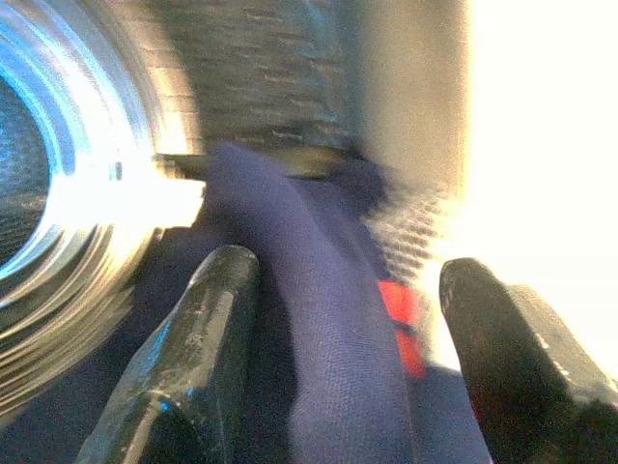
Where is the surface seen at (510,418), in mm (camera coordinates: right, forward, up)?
(35, 69, -33)

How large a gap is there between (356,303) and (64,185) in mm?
581

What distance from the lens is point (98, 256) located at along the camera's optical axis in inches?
20.74

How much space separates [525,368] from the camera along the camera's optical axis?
66mm

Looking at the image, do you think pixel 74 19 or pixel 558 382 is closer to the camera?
pixel 558 382

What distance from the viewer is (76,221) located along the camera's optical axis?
538mm

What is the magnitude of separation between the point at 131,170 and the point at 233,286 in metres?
0.540

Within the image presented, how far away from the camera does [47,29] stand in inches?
19.71

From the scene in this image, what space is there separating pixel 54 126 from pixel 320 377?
23.51 inches

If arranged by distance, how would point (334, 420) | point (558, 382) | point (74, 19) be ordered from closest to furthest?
point (558, 382), point (334, 420), point (74, 19)

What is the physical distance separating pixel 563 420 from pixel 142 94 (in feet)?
1.935

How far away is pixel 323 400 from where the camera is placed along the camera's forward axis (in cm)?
8.1

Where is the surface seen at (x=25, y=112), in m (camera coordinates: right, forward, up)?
(-0.380, 0.523, 0.159)

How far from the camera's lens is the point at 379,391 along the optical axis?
0.085m

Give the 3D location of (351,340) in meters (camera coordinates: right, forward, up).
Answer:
(0.009, 0.090, -0.025)

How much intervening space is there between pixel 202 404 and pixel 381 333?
0.053 m

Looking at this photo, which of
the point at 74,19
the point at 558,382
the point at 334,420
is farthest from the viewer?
the point at 74,19

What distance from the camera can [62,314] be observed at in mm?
508

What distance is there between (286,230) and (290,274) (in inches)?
0.53

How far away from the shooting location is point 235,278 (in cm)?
8.5

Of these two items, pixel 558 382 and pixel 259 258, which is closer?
pixel 558 382

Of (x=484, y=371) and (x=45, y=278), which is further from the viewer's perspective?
(x=45, y=278)

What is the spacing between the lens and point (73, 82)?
52.1 cm
